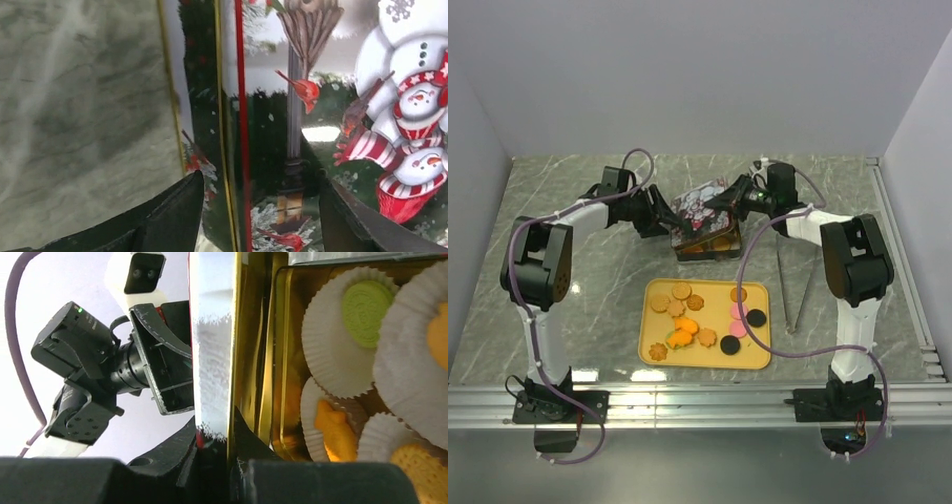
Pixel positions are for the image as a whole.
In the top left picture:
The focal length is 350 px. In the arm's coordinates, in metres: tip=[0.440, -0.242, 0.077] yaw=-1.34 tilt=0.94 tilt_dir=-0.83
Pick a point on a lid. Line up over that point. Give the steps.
Lid: pixel (408, 104)
Spot straight below the gripper: (260, 182)
Gap right in the picture ≈ 0.047 m
Gap up in the picture ≈ 0.033 m
Picture right, in the arm's axes = (cos(yaw), sin(yaw)) = (cos(-1.34), sin(-1.34)) = (0.229, -0.973)
Picture up, in the arm's axes = (-sin(yaw), cos(yaw)) = (0.973, 0.229)
Move = gap right × picture right + gap up × picture up = 0.047 × (0.229, -0.973) + 0.033 × (0.973, 0.229) = (0.043, -0.038) m
New position = tip + move = (0.440, -0.242) + (0.043, -0.038) = (0.483, -0.280) m
Length of the move = √(0.043² + (-0.038)²) = 0.057 m
Lined up before the move (within 0.02 m)? 0.057 ≥ 0.02, so no
